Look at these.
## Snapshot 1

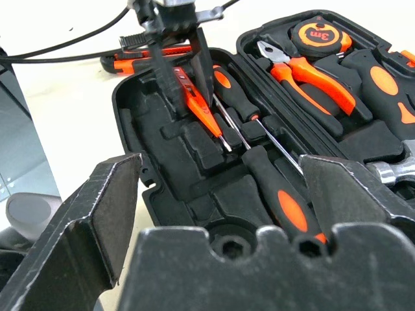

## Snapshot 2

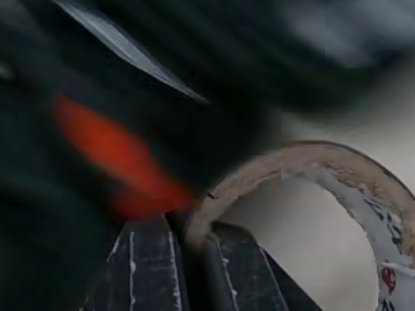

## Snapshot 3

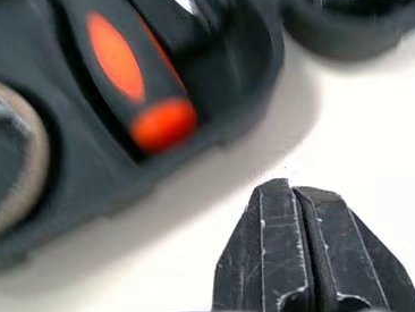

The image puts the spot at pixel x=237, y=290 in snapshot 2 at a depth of 7 cm.
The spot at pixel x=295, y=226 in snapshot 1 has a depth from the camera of 17 cm.
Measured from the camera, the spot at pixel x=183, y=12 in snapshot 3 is 15 cm away.
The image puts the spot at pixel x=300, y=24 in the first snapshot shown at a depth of 29 cm.
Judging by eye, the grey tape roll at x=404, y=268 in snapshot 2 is 9 cm from the camera.
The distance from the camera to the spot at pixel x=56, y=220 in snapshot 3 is 13 cm.
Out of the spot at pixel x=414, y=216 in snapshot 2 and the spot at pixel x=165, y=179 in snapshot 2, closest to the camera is the spot at pixel x=414, y=216 in snapshot 2.
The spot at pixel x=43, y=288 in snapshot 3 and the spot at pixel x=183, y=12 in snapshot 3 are 10 cm apart.
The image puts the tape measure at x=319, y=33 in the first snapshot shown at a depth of 28 cm.
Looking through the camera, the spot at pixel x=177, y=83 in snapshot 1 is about 24 cm away.
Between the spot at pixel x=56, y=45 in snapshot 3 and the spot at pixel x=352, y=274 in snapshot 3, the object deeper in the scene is the spot at pixel x=56, y=45 in snapshot 3.
